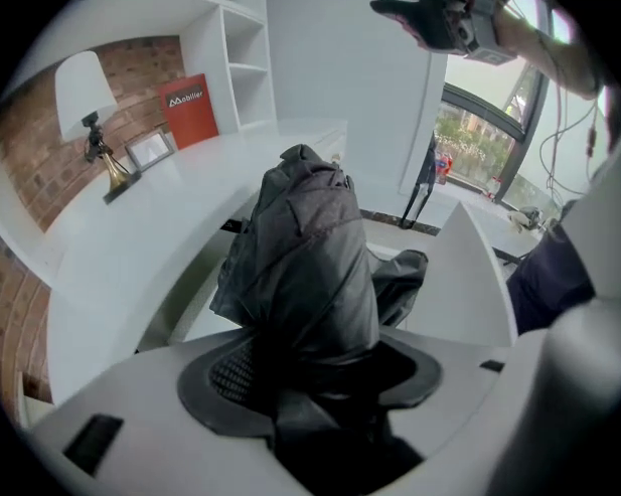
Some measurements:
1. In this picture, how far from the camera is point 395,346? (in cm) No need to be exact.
7 centimetres.
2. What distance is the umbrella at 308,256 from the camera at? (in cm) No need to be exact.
8 centimetres.
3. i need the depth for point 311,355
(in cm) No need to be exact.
8 centimetres.
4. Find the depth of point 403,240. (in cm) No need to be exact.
107 centimetres.
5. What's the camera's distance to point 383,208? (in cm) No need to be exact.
112 centimetres.
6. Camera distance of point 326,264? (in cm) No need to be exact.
8 centimetres.
